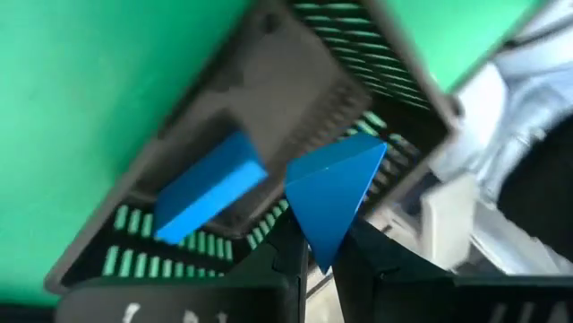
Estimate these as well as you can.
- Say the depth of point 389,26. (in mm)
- Estimated at 94mm.
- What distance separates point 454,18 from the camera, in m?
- Close to 0.165m.
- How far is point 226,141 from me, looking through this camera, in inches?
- Looks like 6.1in.
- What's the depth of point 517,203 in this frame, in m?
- It's roughly 0.482m from the lens.
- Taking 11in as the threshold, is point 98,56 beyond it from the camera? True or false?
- False
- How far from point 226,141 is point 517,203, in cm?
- Roughly 53.7cm in a straight line.
